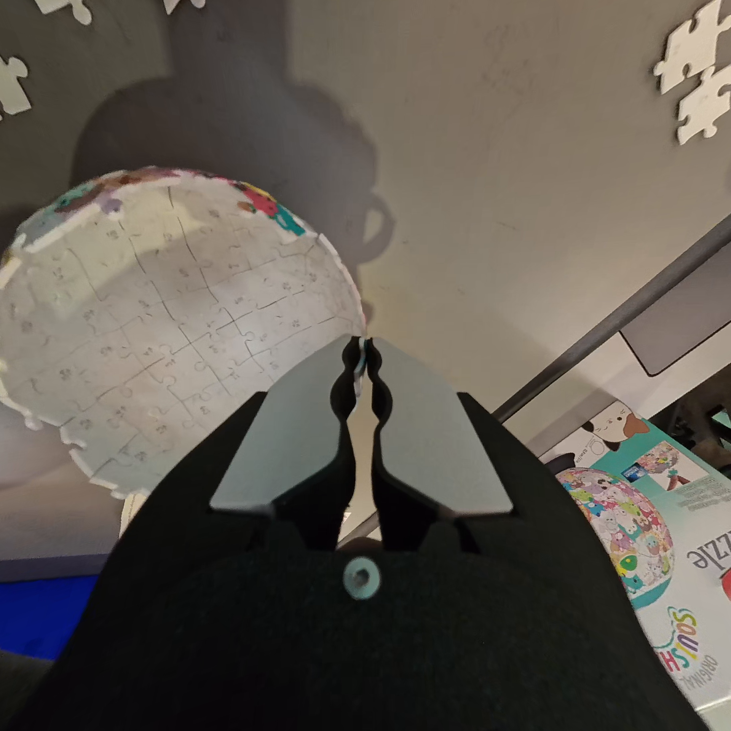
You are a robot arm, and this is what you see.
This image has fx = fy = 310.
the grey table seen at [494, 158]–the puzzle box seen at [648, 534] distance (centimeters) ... 31.4
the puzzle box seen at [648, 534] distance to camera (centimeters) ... 25.4
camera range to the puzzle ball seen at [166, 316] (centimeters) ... 16.5
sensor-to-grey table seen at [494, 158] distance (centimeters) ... 17.7
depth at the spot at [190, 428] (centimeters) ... 16.3
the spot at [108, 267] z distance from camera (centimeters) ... 13.2
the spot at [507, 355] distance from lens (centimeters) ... 26.0
